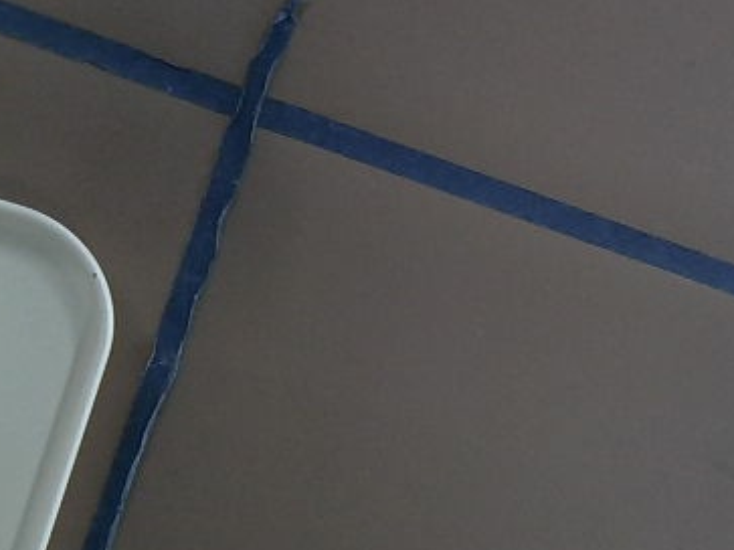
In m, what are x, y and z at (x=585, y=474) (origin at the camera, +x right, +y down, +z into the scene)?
(0.073, 0.066, 0.306)

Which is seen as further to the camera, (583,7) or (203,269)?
(583,7)

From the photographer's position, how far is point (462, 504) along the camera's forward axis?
30.1cm

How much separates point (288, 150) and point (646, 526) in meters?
0.172

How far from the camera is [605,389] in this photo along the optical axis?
30.9 cm

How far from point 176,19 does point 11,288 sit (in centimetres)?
9.6

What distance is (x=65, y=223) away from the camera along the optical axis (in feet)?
0.957

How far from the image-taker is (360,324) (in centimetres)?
30.1

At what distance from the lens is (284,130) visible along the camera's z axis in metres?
0.303

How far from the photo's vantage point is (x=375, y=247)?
0.995ft

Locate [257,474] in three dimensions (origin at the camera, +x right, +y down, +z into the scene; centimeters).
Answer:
(-3.4, 6.2, 29.3)

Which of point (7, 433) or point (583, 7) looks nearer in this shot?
point (7, 433)

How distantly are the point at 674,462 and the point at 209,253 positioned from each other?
0.169 meters

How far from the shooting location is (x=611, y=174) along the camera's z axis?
0.315 metres

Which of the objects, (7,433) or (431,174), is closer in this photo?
(7,433)

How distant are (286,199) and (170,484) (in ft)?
0.313

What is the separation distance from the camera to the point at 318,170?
0.994 ft

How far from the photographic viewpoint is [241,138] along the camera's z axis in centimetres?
30.1

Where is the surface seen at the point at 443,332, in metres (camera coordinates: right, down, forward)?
(0.025, 0.019, 0.304)

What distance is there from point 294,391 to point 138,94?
103 mm

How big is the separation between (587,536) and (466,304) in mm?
88
